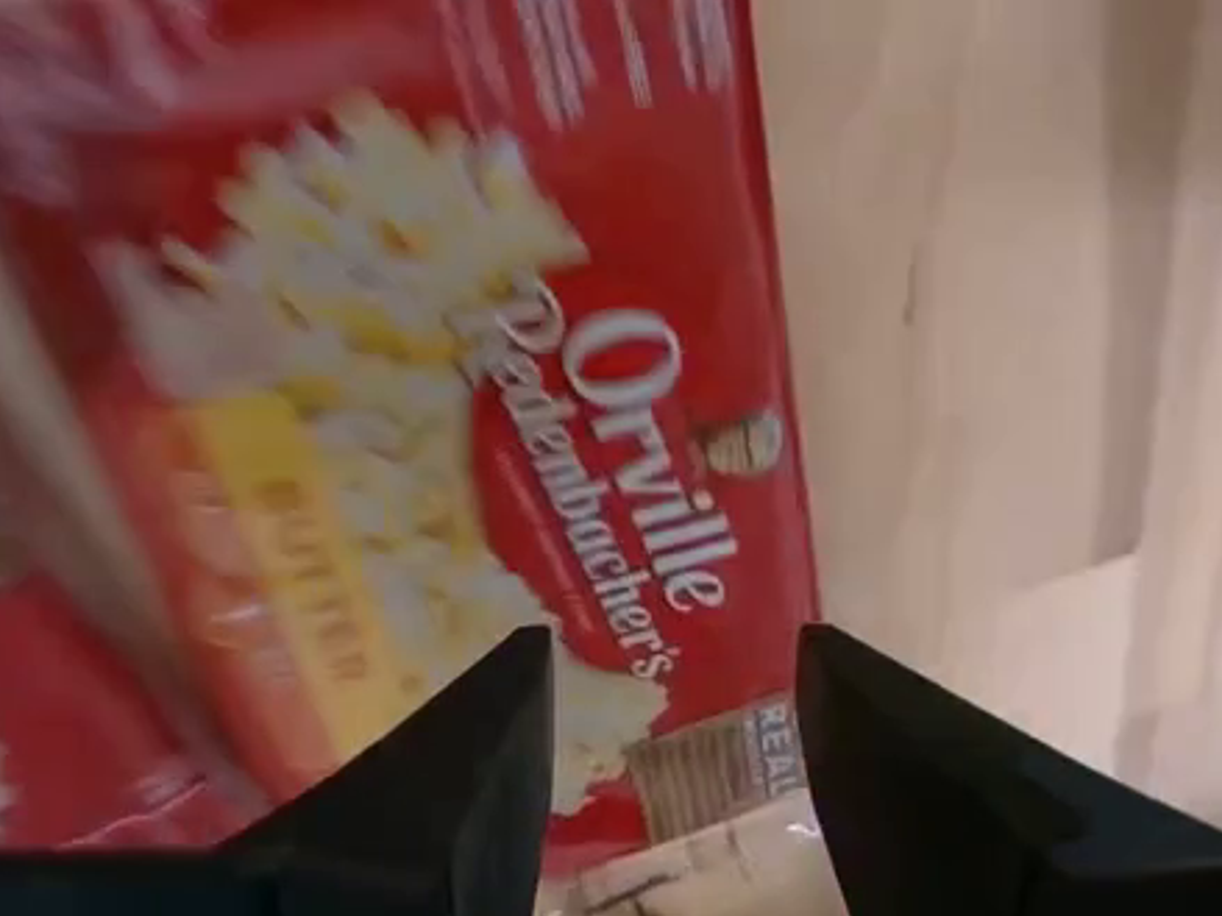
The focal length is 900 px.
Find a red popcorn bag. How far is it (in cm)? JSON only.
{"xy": [379, 221], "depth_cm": 12.3}
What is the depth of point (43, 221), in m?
0.11
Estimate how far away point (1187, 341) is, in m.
0.19
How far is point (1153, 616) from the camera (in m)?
0.22
